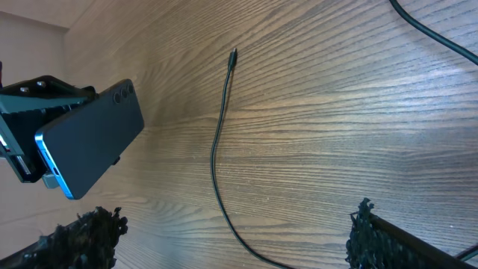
From fingertips to the phone at (84, 140), what's the distance? [centimeters] Say it as you would aloud.
Answer:
Twenty-one centimetres.
